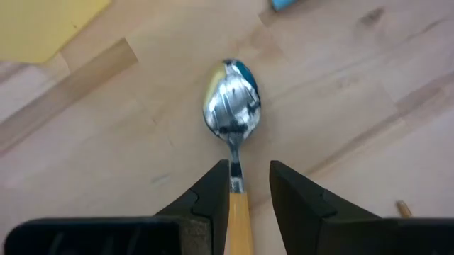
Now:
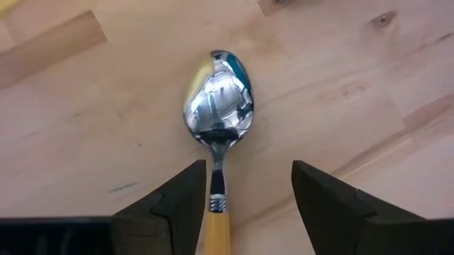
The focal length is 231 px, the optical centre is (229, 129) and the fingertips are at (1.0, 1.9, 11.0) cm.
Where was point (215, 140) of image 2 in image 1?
[231, 134]
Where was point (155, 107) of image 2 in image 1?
[180, 110]
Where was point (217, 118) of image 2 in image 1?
[231, 116]
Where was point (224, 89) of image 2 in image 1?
[235, 90]
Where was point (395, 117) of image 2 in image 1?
[387, 103]
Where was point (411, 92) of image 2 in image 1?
[401, 79]
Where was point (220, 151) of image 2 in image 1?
[236, 143]
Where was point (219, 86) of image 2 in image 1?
[231, 87]
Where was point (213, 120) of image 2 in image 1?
[228, 117]
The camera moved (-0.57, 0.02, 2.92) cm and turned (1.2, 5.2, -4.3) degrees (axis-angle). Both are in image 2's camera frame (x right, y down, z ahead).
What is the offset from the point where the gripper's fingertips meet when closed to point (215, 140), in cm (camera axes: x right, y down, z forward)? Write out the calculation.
Match in image 1: (231, 134)
Lens distortion: small
With the camera's turn undone = (231, 134) rotated by (-1.2, -5.2, 4.3) degrees = (209, 138)
Parallax in x = 209 - 215 = -6 px, too small to triangulate
Estimated depth ~ 12.8 cm
Right of the camera = (x - centre x) * depth / focal length = (215 - 229) * 12.8 / 231 = -0.8 cm
Down from the camera = (y - centre y) * depth / focal length = (140 - 129) * 12.8 / 231 = 0.6 cm
From the fingertips = (right, down, depth) - fingertips = (-0.8, 0.6, 12.8) - (1.0, 1.9, 11.0) = (-1.8, -1.3, 1.8) cm
Is that point where the fingertips would close? no
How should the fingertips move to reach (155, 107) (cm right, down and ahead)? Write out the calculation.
Match in image 1: (180, 110)
Lens distortion: small
With the camera's turn undone = (180, 110) rotated by (-1.2, -5.2, 4.3) degrees = (159, 110)
Parallax in x = 159 - 155 = 4 px, too small to triangulate
Estimated depth ~ 14.3 cm
Right of the camera = (x - centre x) * depth / focal length = (155 - 229) * 14.3 / 231 = -4.6 cm
Down from the camera = (y - centre y) * depth / focal length = (107 - 129) * 14.3 / 231 = -1.4 cm
From the fingertips = (right, down, depth) - fingertips = (-4.6, -1.4, 14.3) - (1.0, 1.9, 11.0) = (-5.6, -3.3, 3.3) cm
Is that point where the fingertips would close? no
